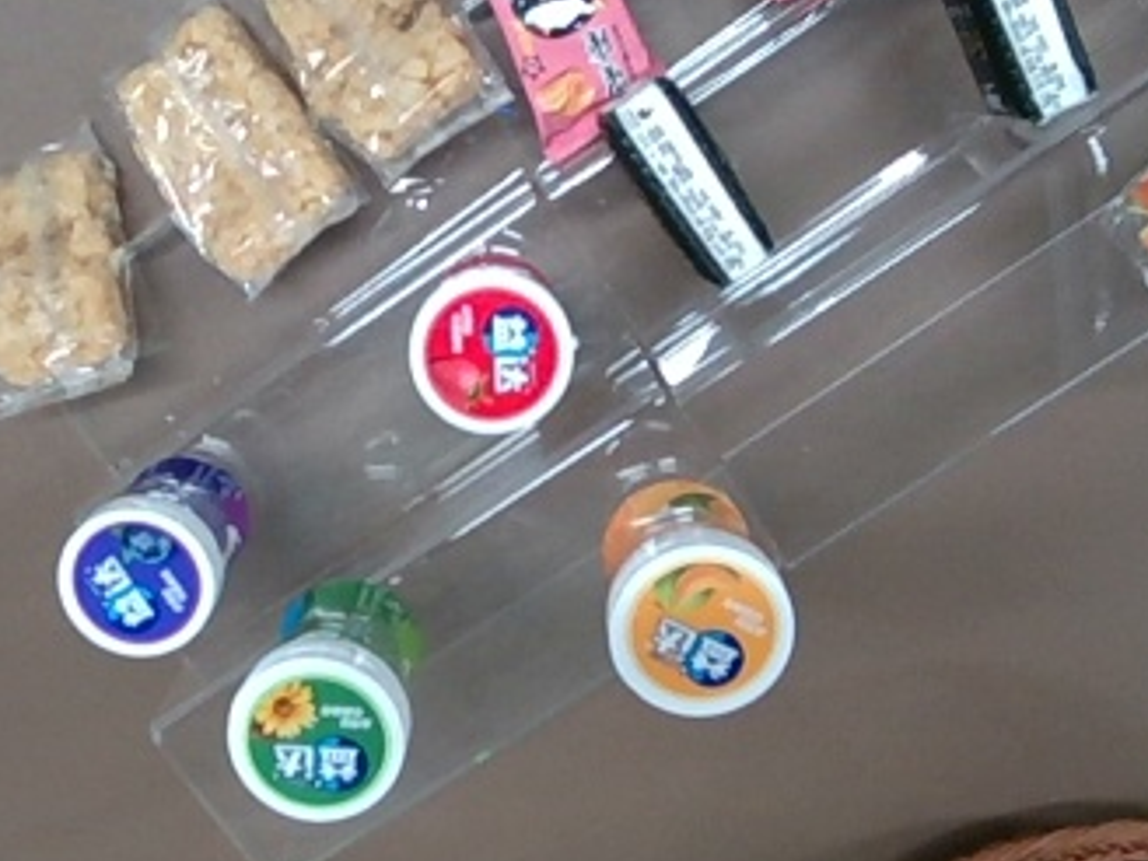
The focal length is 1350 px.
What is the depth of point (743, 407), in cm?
61.7
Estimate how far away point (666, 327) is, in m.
0.611
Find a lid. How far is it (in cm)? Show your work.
Pixel: (316, 719)
Edges: (318, 635), (318, 820)
Size in pixels = 820 − 635 = 185 px
Actual size ≈ 5.8 cm
Distance from the camera = focal length × actual size / size in pixels = 1350 × 5.8 / 185 = 42.3 cm
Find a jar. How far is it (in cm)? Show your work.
Pixel: (698, 600)
Edges: (606, 603), (787, 592)
Size in pixels = √((787 − 606)² + (603 − 592)²) = 181 px
Actual size ≈ 5.3 cm
Distance from the camera = focal length × actual size / size in pixels = 1350 × 5.3 / 181 = 39.5 cm
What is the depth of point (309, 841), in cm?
51.9
